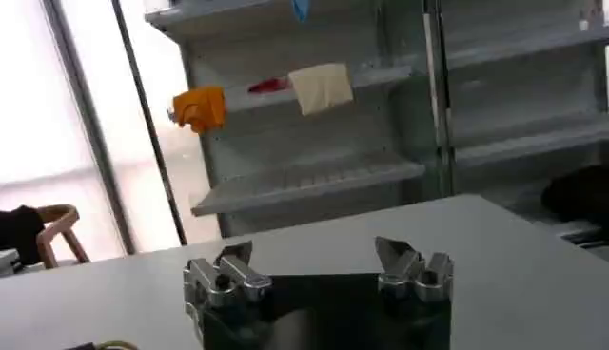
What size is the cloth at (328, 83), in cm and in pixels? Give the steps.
Physical span ≈ 19.3 cm
Endpoints: (296, 94), (348, 77)
Span in pixels = sqrt((348 - 296)^2 + (94 - 77)^2) = 55 px
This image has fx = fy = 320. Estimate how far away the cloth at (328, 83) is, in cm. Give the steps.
Distance from the camera = focal length * physical span / span in pixels = 320 * 19.3 / 55 = 112.3 cm
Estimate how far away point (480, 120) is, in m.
1.51
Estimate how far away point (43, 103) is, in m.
1.77
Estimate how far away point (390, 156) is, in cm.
143.4
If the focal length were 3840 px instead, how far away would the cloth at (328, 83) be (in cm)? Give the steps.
Distance from the camera = focal length * physical span / span in pixels = 3840 * 19.3 / 55 = 1347.5 cm
